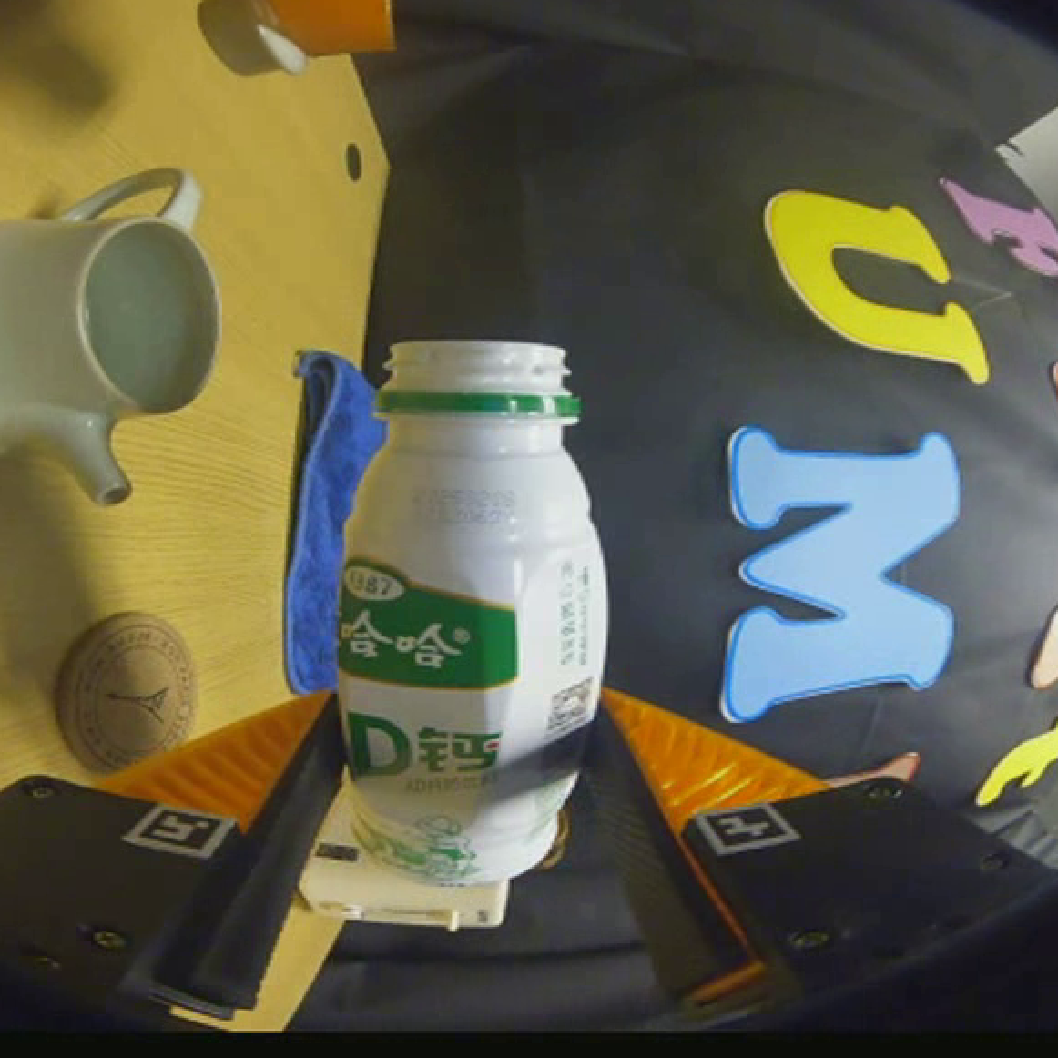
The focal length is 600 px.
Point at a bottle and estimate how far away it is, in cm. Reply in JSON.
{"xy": [468, 621], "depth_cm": 10.2}
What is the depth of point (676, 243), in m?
0.533
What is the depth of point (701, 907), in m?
0.062
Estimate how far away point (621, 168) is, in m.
0.556
